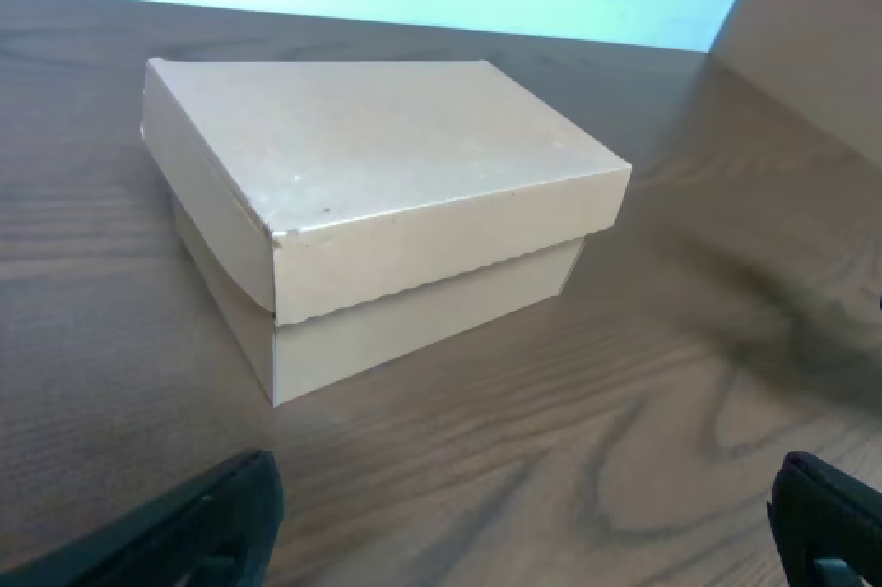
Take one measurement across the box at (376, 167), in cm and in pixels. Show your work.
Real size ≈ 21.1 cm
Edge pixels: (186, 243), (541, 103)
Apparent size = √((541 − 186)² + (243 − 103)²) = 382 px
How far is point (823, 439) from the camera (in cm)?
34.4
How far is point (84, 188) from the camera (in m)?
0.302
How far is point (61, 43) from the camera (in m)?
0.394
